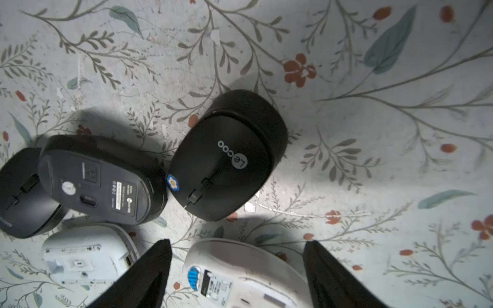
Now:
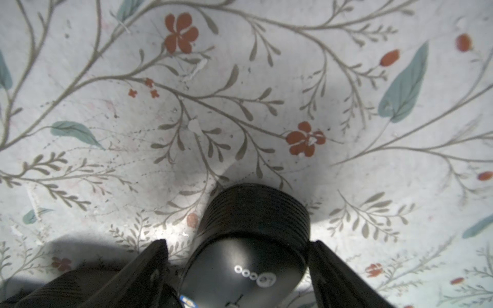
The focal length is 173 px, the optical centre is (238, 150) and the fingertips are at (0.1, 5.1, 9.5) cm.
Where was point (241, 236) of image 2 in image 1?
[230, 116]
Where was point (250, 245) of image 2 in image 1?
[236, 126]
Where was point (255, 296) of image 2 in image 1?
[226, 177]
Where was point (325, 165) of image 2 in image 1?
[311, 99]
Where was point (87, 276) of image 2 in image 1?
[103, 139]
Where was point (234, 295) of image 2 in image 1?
[211, 170]
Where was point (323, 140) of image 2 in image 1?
[313, 75]
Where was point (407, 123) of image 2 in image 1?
[387, 77]
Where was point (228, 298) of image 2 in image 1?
[206, 173]
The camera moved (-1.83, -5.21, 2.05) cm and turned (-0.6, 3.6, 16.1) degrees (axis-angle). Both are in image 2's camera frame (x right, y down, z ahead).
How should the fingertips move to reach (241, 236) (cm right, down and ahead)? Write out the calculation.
Same point in image 1: (230, 116)
Lens distortion: small
Corrected for the turn = (230, 116) rotated by (0.6, -3.6, -16.1) degrees = (210, 119)
Disparity in y = 119 - 236 = -117 px
Pixels from centre = 119 - 150 = -31 px
Depth = (focal length * move down - pixels from centre * move ahead) / disparity = (173 * (-5.21) - (-31) * 2.05) / (-117) = (-901.33 - (-63.55)) / (-117) = -837.78 / (-117) = 7.2 cm
Right of the camera: about 0.1 cm
Down from the camera: about 3.3 cm
Offset = (right, down, depth) - fingertips = (0.1, 3.3, 7.2) - (0.1, 5.1, 9.5) = (0.0, -1.8, -2.3) cm
Between the fingers? no
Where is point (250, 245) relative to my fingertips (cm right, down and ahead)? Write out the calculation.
Same point in image 1: (236, 126)
Lens distortion: small
Corrected for the turn = (236, 126) rotated by (0.6, -3.6, -16.1) degrees = (218, 127)
Disparity in y = 127 - 245 = -118 px
Pixels from centre = 127 - 150 = -23 px
Depth = (focal length * move down - pixels from centre * move ahead) / disparity = (173 * (-5.21) - (-23) * 2.05) / (-118) = (-901.33 - (-47.15)) / (-118) = -854.18 / (-118) = 7.2 cm
Right of the camera: about 0.5 cm
Down from the camera: about 3.7 cm
Offset = (right, down, depth) - fingertips = (0.5, 3.7, 7.2) - (0.1, 5.1, 9.5) = (0.4, -1.4, -2.3) cm
Between the fingers? no
